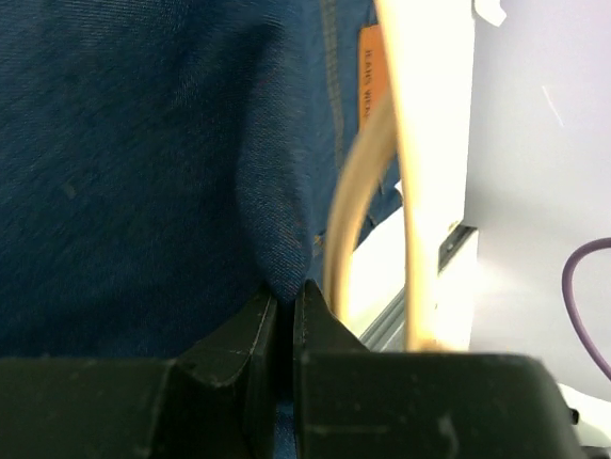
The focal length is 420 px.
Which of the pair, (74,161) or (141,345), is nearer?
(74,161)

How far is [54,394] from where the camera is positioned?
32 millimetres

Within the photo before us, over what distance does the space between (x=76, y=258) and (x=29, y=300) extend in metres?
0.018

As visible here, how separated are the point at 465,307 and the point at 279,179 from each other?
2.166ft

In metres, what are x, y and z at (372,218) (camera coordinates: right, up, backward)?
(0.055, 0.009, -0.343)

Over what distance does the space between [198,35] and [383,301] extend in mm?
341

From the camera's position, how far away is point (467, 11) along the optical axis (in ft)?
1.627

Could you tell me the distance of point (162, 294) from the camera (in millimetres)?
162

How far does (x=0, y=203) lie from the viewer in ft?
0.383

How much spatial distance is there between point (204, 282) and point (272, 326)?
7.1 cm

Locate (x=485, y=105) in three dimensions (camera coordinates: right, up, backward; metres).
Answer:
(0.250, 0.172, -0.580)

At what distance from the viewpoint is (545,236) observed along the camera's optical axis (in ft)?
1.993

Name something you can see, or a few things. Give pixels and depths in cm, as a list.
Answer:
- trousers (119, 141): 14.0 cm

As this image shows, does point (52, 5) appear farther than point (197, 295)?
No

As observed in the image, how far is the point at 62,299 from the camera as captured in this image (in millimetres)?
135

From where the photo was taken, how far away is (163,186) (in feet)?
0.506

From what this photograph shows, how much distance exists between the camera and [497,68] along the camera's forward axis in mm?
556

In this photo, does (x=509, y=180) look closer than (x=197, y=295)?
No
